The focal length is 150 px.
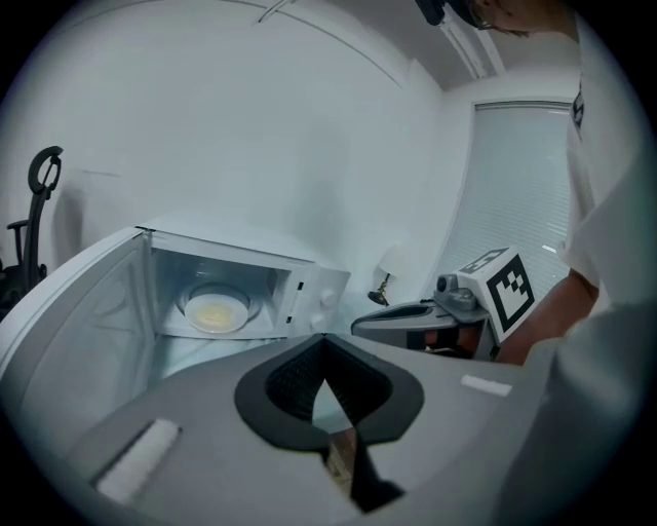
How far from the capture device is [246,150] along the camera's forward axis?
0.47 metres

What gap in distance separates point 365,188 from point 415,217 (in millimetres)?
430

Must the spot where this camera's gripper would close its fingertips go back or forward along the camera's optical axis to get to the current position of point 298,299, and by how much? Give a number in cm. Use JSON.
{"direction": "forward", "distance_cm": 25.6}

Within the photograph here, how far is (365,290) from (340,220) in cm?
50.7

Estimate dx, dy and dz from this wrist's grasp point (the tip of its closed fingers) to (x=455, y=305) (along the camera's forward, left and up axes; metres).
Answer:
(0.007, -0.109, 0.013)

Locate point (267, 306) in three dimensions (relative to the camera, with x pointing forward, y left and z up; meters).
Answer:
(0.437, 0.184, -0.135)

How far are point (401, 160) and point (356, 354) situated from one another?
40.32 inches

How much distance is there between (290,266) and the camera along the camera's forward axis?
0.32m

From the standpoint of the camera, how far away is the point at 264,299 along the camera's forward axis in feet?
1.54

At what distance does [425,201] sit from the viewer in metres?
0.88

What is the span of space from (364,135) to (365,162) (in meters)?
0.14

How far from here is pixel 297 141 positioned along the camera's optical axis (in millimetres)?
533

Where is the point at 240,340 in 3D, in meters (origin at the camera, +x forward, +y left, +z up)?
(0.328, 0.217, -0.194)

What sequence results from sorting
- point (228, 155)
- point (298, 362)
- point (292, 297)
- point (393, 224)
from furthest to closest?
point (393, 224) → point (228, 155) → point (292, 297) → point (298, 362)

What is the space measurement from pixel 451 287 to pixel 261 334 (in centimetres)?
40.1

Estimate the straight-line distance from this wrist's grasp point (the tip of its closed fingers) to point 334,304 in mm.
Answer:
269

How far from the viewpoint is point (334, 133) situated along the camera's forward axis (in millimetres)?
572

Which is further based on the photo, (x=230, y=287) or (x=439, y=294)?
(x=230, y=287)

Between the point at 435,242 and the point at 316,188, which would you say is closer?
the point at 316,188

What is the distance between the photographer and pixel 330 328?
546 mm

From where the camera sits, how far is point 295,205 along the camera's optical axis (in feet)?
2.08

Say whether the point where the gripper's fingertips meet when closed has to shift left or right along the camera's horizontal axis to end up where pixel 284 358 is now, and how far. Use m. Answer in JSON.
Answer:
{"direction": "left", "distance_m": 0.030}

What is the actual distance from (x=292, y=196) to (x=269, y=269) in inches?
12.81

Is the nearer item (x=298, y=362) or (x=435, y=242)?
(x=298, y=362)

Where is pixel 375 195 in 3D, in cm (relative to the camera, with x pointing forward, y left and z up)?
(77.8, -25.0, 35.7)

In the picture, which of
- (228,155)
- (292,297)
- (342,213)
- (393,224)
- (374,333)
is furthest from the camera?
(393,224)

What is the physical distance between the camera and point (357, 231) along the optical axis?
2.675 feet
